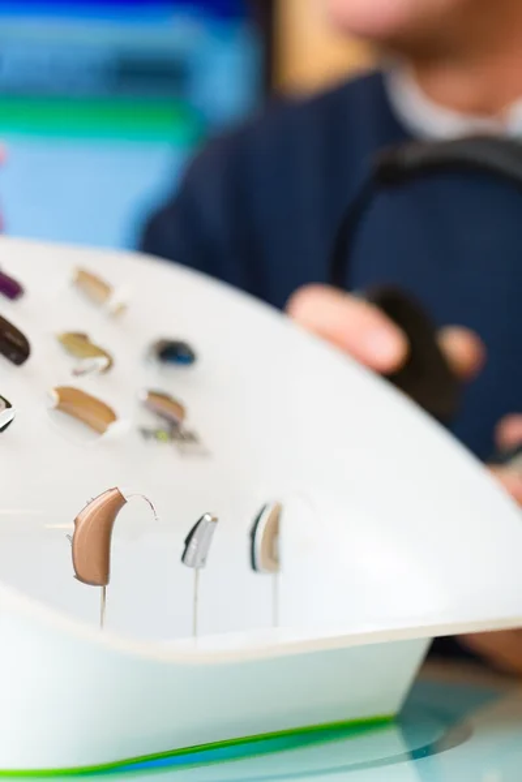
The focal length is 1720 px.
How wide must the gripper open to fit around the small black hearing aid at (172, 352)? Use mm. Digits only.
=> 13
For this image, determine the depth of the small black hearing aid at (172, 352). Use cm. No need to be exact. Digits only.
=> 84
